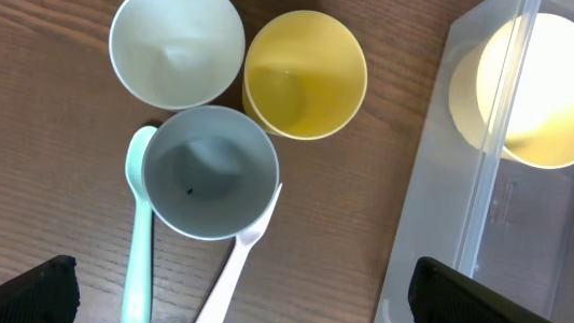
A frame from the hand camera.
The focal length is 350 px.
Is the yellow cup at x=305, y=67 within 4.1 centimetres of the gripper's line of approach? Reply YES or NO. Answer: NO
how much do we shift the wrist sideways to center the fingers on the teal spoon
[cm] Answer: 7.9 to the left
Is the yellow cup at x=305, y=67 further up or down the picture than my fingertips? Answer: up
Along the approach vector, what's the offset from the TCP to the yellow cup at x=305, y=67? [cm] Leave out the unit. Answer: 20.6
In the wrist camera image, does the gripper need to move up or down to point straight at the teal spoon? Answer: down
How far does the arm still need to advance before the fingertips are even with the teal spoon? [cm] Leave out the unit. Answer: 11.1
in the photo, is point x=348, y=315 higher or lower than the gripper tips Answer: lower
